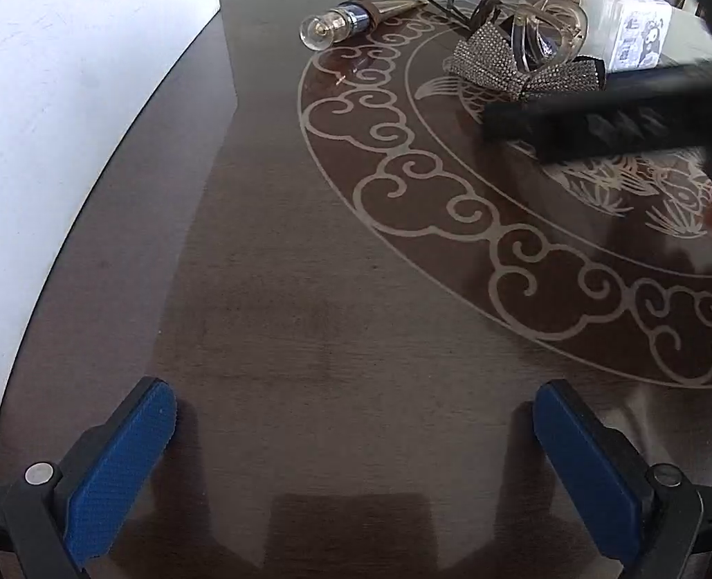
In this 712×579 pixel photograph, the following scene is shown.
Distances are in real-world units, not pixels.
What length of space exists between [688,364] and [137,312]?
195mm

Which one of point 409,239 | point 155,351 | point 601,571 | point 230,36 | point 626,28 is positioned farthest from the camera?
point 230,36

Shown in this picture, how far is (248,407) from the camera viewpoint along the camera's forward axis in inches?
4.53

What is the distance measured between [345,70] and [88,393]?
0.20 metres

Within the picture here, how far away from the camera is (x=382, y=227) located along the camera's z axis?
0.15 m

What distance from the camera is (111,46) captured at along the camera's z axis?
15.2 centimetres

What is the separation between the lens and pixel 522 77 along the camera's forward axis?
0.580 feet

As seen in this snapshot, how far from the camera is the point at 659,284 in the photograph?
0.448 feet

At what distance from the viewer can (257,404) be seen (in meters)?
0.12

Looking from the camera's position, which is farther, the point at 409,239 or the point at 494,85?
the point at 494,85

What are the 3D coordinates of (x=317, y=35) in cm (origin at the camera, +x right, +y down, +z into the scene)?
(-2.1, -13.8, 20.3)

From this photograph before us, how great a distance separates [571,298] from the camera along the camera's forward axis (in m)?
0.13

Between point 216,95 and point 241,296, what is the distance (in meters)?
0.13

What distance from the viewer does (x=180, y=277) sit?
0.14m

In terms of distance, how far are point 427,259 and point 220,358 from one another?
0.07 meters

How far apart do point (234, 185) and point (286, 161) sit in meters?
0.02

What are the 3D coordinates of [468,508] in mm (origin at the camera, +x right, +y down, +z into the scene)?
(30, 58, 100)

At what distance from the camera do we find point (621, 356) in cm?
12.2

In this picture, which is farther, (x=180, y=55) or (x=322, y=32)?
(x=180, y=55)

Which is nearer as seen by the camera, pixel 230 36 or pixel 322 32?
pixel 322 32

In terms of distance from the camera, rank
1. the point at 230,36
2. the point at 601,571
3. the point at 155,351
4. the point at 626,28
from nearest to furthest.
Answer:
1. the point at 601,571
2. the point at 155,351
3. the point at 626,28
4. the point at 230,36

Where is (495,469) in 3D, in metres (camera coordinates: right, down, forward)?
(0.038, 0.050, 0.105)

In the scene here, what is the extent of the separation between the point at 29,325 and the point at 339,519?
12.8 centimetres
